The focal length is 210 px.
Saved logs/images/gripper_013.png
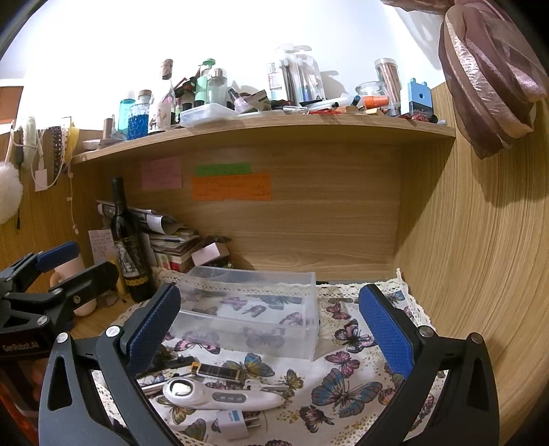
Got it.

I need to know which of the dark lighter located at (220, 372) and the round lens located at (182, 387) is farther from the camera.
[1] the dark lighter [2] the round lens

1

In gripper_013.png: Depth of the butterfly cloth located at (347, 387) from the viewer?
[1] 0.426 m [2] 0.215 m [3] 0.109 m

2

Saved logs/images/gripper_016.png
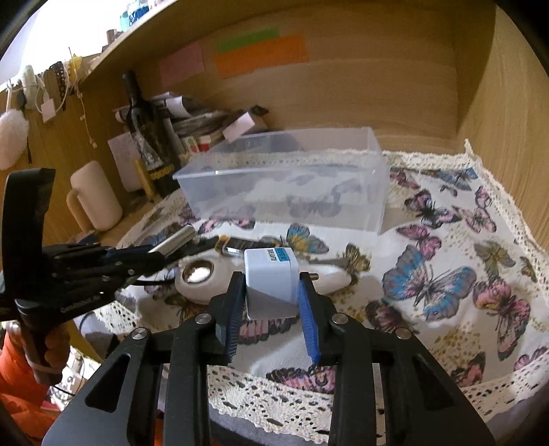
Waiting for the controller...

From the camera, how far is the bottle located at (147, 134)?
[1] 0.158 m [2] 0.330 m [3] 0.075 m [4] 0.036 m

2

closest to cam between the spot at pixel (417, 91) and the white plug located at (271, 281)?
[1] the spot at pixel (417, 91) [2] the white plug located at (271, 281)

2

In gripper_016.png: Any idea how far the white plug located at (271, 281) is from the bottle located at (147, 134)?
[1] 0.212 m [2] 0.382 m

2

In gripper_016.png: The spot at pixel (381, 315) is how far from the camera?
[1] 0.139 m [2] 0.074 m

1

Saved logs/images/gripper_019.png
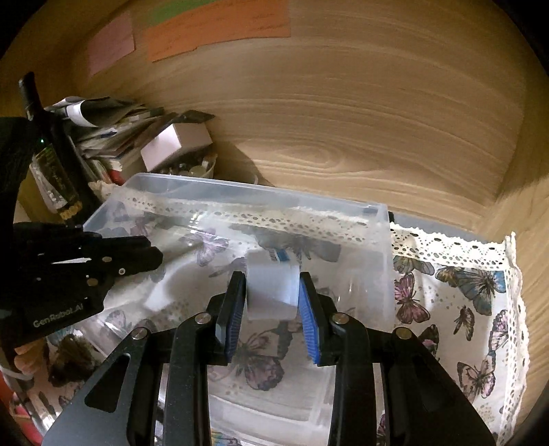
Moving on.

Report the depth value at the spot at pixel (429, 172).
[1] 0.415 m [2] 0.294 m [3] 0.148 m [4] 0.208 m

4

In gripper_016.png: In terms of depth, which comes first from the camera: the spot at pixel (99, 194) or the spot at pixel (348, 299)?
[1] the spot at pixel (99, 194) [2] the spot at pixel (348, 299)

2

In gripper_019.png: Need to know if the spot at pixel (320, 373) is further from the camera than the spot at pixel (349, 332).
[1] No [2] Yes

2

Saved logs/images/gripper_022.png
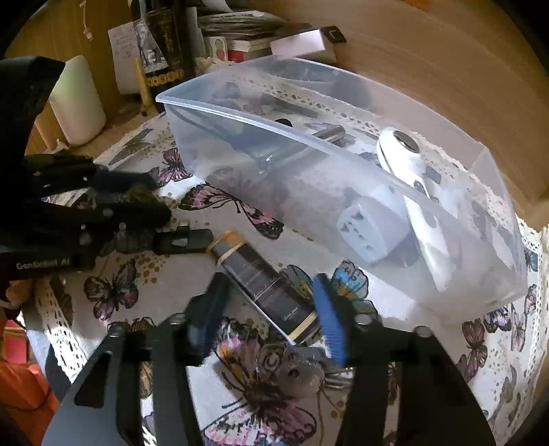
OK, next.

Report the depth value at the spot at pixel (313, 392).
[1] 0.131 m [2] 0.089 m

2

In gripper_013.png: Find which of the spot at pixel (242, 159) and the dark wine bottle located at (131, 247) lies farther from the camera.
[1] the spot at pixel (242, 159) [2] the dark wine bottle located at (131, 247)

1

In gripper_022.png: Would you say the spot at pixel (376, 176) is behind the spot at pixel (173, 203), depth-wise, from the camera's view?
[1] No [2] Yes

1

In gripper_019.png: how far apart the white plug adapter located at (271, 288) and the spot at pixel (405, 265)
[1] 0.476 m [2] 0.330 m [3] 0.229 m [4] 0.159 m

4

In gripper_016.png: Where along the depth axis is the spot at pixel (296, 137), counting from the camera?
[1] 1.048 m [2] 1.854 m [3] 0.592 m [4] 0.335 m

4

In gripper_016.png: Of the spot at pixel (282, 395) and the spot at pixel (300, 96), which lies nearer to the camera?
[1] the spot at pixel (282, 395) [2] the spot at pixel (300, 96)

1

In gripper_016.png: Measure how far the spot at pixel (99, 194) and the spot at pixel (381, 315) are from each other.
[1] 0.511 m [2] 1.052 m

1

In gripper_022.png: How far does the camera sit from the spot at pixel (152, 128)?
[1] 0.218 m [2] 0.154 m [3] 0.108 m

1

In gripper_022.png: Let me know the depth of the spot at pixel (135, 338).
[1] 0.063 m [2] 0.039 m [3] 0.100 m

1

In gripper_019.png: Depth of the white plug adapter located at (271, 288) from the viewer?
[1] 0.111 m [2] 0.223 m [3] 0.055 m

1

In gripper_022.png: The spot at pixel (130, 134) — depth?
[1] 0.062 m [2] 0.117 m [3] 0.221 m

3

